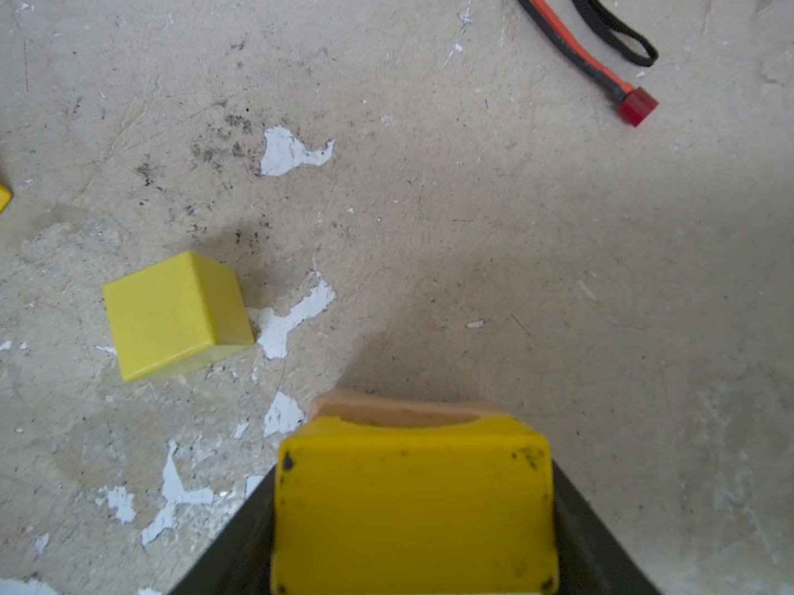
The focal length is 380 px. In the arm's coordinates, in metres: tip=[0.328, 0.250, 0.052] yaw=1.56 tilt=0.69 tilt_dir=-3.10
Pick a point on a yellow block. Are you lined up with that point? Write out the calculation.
Yellow block: at (174, 308)
Where the gripper would land if it went straight down: (404, 484)
Error right in the image ≈ -0.072 m
Error up in the image ≈ 0.044 m
Image right, in the arm's axes = (cos(yaw), sin(yaw)) = (cos(1.56), sin(1.56)) = (0.011, 1.000)
Image up, in the arm's axes = (-sin(yaw), cos(yaw)) = (-1.000, 0.011)
Move = error right × image right + error up × image up = -0.072 × (0.011, 1.000) + 0.044 × (-1.000, 0.011) = (-0.045, -0.072) m
Goal = tip + move = (0.328, 0.250) + (-0.045, -0.072) = (0.283, 0.178) m
Length of the move = √((-0.045)² + (-0.072)²) = 0.085 m
Lined up (within 0.02 m)? 0.085 ≥ 0.02, so no
